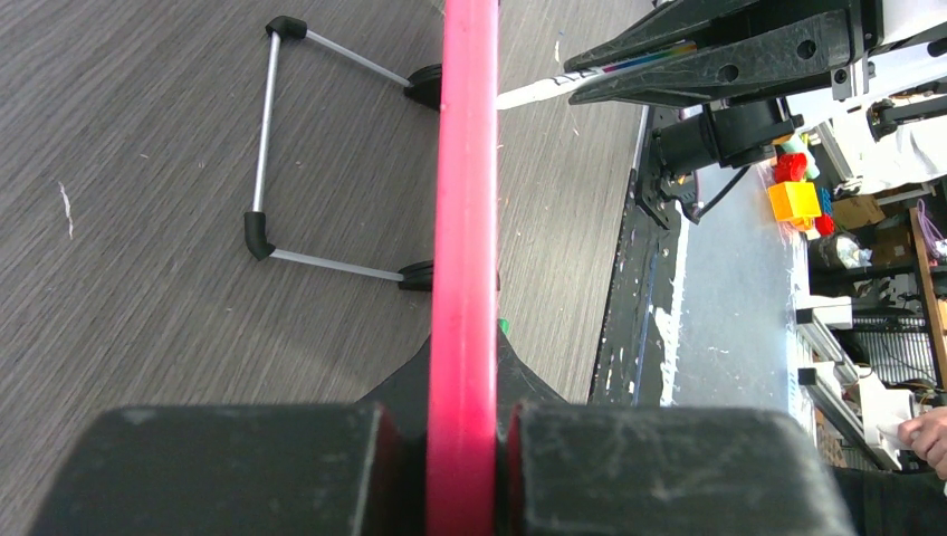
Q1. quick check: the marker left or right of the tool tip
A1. Right, as far as I can tell.

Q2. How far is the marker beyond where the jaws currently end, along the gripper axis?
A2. 0.158 meters or so.

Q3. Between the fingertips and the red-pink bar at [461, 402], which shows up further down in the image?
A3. The red-pink bar at [461, 402] is further down in the image.

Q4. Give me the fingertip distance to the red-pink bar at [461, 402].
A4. 0.091 meters in a straight line.

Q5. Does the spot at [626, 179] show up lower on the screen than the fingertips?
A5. No.

